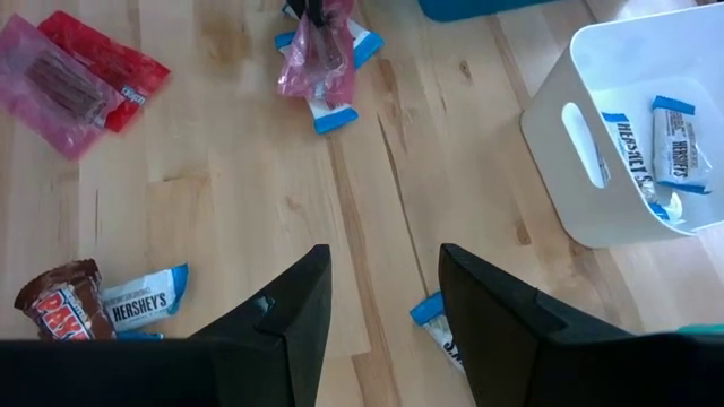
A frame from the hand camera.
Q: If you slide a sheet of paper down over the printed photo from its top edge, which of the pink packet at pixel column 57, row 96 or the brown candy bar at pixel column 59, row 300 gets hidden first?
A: the pink packet
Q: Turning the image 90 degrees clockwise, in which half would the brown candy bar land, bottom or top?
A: top
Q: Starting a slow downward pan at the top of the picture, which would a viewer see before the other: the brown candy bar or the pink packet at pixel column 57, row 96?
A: the pink packet
